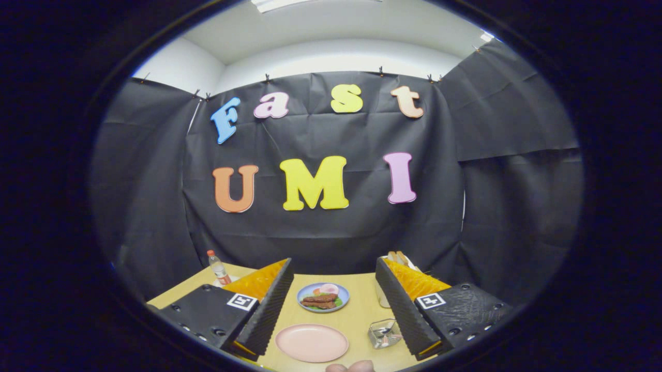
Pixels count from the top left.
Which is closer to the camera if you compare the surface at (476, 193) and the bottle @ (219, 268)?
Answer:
The bottle @ (219, 268).
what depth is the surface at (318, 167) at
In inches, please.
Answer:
33.0in.
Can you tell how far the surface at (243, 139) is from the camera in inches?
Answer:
33.3in.
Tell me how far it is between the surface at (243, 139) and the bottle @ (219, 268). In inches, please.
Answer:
31.8in.
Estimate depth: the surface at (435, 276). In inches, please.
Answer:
31.3in.
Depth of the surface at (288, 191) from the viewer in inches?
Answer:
32.8in.
